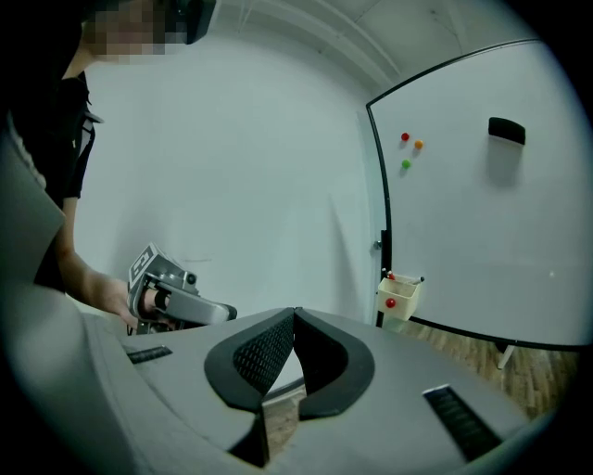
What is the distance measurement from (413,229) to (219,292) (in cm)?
80.1

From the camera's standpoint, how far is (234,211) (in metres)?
0.599

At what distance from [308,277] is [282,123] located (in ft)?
3.080

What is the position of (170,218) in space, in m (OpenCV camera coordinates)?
(-0.520, -0.076, 0.461)

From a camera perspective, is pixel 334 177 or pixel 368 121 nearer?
pixel 334 177

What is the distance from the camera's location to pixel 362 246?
1075 millimetres

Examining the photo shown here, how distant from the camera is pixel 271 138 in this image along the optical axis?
679 mm

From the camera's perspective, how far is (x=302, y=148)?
30.74 inches

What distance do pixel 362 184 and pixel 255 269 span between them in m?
1.063

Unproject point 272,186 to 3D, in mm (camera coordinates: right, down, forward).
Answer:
(-124, -256, 690)

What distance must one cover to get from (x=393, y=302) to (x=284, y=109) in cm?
113.3

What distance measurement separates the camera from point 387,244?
0.462m

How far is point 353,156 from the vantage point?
1.036 meters

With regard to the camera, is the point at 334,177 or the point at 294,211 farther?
the point at 334,177

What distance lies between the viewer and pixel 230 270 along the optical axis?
0.587 metres

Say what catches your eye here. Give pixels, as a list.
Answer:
- whiteboard (482,232)

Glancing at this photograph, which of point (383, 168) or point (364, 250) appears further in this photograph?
point (364, 250)

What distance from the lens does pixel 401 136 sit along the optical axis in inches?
14.22
